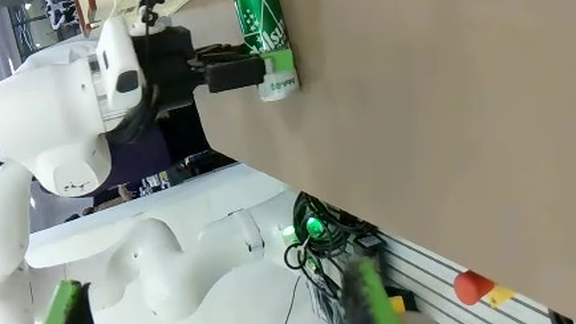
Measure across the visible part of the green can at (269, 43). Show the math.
Physical span ~ 4.7 cm
Endpoints: (250, 49), (288, 38)
Span in pixels = sqrt((288 - 250)**2 + (49 - 38)**2) = 40 px
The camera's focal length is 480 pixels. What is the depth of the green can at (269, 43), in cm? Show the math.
Distance = focal length * physical span / span in pixels = 480 * 4.7 / 40 = 56.4 cm
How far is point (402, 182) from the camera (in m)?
0.429
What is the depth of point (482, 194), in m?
0.326
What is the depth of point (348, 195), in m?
0.546
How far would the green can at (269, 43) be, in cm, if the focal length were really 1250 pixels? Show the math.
Distance = focal length * physical span / span in pixels = 1250 * 4.7 / 40 = 146.9 cm
